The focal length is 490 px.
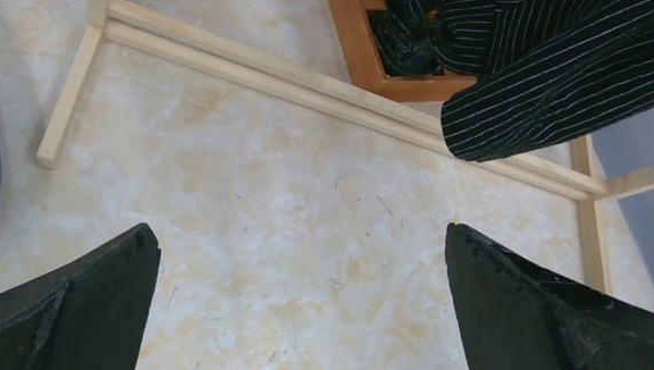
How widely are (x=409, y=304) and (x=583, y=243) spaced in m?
0.28

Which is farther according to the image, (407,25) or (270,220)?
(407,25)

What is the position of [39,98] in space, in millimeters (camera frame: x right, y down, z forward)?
(-234, -70, 382)

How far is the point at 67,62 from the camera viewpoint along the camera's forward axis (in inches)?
15.84

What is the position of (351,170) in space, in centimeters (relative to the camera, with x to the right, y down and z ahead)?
(2.4, -1.4, 49.9)

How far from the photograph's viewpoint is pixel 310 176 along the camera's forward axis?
475 millimetres

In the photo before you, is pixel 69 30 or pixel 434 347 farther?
pixel 434 347

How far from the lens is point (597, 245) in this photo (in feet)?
1.98

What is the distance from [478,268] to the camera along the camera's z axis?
4.89 inches

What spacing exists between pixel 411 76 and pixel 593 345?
0.46 metres

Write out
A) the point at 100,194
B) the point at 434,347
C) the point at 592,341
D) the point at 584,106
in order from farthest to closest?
1. the point at 434,347
2. the point at 100,194
3. the point at 584,106
4. the point at 592,341

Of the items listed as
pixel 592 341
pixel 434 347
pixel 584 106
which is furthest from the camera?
pixel 434 347

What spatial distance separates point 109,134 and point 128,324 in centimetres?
31.7

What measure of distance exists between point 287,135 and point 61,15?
22.8cm

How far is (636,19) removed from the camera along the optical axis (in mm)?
201

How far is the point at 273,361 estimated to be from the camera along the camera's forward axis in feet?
1.32

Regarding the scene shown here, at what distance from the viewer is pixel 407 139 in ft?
1.77

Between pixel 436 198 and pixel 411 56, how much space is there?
0.15 meters

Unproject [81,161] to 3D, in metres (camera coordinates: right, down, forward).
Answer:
(-0.198, -0.019, 0.382)

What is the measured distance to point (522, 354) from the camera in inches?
3.95

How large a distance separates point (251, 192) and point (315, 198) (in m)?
0.06

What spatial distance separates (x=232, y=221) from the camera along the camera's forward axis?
0.42m
